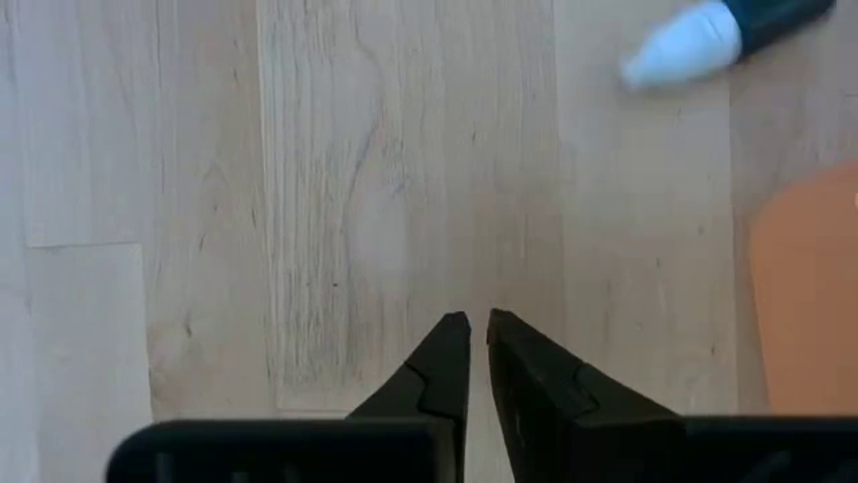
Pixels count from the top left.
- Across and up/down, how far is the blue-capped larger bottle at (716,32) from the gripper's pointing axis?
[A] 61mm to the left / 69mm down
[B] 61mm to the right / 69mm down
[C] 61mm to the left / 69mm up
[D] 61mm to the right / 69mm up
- [D] 61mm to the right / 69mm up
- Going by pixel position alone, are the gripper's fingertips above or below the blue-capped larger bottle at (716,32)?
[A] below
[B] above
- [A] below
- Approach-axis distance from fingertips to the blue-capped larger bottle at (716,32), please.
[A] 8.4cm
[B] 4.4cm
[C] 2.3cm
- [C] 2.3cm
